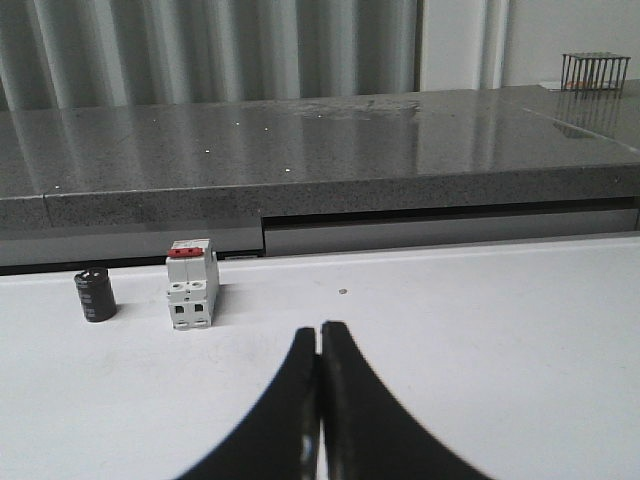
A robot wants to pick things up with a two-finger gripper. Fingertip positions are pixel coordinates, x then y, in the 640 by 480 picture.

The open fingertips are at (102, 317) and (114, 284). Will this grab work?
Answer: Yes

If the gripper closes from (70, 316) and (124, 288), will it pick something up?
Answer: Yes

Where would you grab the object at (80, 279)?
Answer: [[69, 309], [125, 294]]

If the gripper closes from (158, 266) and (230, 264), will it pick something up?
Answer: Yes

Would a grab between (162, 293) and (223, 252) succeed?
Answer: Yes

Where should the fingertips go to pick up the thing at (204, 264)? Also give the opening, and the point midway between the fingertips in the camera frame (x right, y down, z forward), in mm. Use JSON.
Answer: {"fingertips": [[163, 274], [222, 270]], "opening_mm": 56, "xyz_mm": [-120, 43, 477]}

